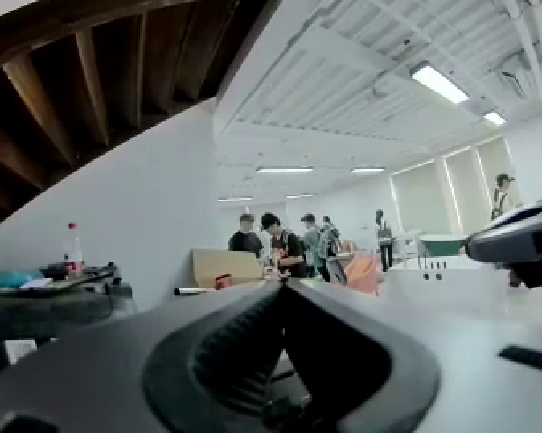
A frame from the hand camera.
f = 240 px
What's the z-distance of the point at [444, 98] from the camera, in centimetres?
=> Approximately 234.6 centimetres.
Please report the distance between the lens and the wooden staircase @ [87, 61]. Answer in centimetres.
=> Estimated at 74.3 centimetres.
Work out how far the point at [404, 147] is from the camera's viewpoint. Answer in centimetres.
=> Looks like 477.5 centimetres.
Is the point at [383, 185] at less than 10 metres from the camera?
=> Yep
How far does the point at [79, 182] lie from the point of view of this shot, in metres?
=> 1.495 metres.
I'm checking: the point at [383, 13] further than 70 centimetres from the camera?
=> Yep
